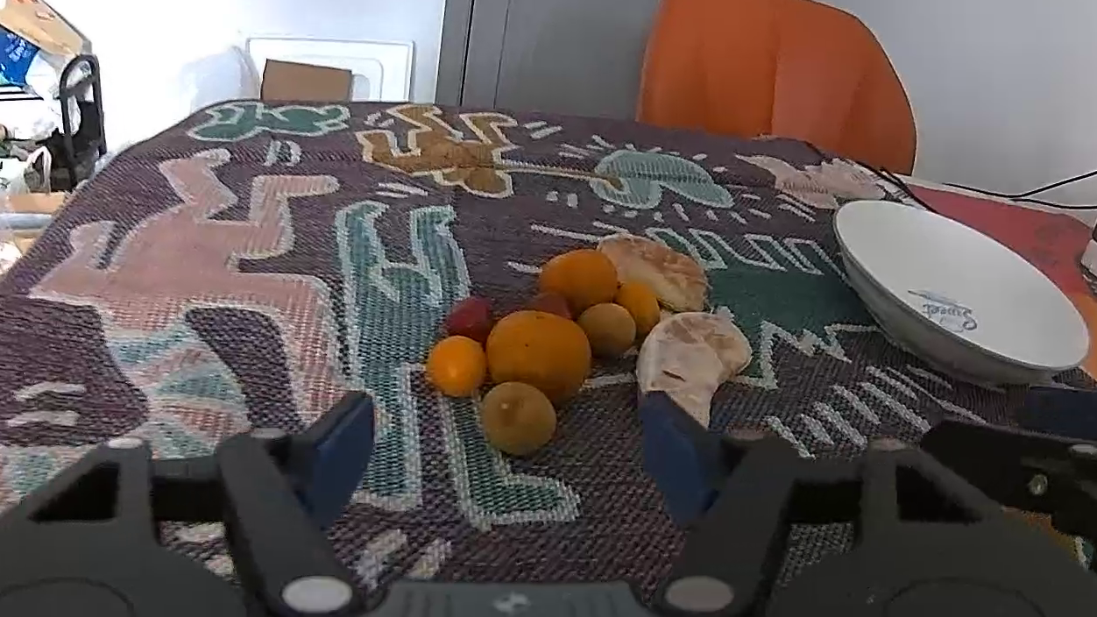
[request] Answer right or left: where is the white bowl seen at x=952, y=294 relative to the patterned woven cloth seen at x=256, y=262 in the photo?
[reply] right
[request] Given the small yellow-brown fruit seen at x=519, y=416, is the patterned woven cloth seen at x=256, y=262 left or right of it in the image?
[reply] left
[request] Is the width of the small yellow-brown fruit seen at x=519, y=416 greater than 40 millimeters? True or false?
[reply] False
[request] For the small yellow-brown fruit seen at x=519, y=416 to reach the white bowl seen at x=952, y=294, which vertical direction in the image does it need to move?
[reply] up
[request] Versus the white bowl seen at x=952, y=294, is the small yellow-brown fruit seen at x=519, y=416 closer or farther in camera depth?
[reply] closer
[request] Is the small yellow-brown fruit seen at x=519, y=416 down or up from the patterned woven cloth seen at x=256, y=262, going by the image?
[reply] down
